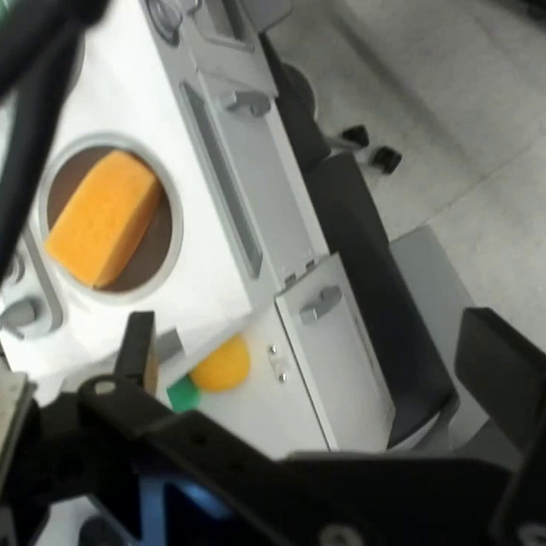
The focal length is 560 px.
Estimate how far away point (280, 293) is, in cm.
56.7
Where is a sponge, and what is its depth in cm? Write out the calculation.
Pixel: (100, 226)
Edges: (70, 272), (143, 163)
Apparent span = √((143 − 70)² + (272 − 163)²) = 131 px
Actual span ≈ 11.9 cm
Depth = focal length × actual span / apparent span = 560 × 11.9 / 131 = 50.9 cm
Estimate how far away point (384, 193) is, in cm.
129.9
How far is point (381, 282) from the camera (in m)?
0.828
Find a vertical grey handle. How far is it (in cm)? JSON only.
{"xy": [319, 308], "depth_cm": 61.4}
